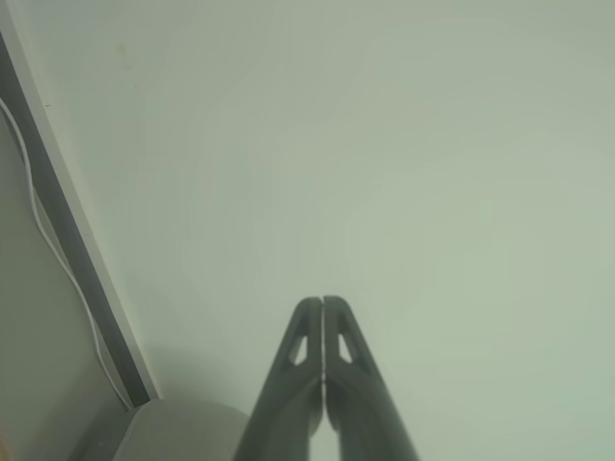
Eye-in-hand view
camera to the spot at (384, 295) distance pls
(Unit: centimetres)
About 73.4 cm.

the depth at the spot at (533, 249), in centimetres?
Looks like 65.8 cm.

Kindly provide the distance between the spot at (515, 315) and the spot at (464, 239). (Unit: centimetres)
Roughly 18.7 cm in a straight line.

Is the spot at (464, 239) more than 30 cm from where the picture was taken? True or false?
True.

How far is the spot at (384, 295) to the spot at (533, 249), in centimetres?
Best guess: 26.0 cm.

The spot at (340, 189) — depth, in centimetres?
Maybe 66.1 cm.

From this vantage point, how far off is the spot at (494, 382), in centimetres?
Roughly 78.4 cm from the viewpoint.

